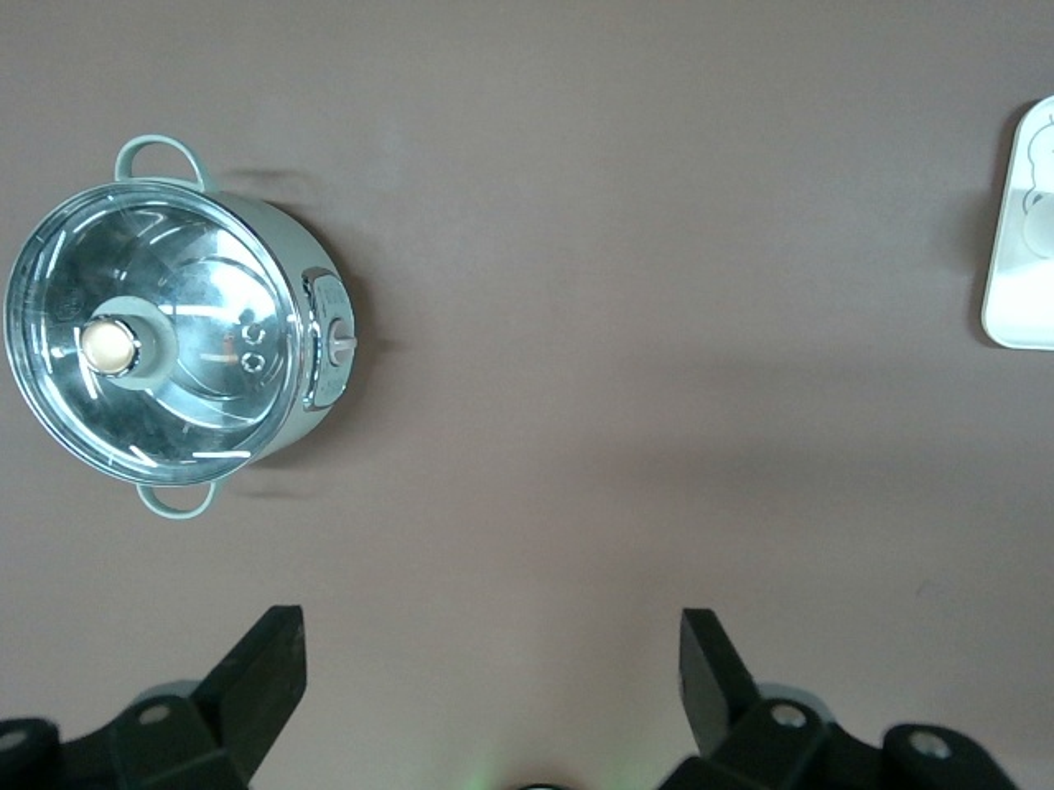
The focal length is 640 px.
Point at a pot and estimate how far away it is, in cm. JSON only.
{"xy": [214, 325], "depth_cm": 58.0}
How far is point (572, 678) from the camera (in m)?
0.685
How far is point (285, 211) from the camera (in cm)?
60.5
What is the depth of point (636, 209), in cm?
59.2
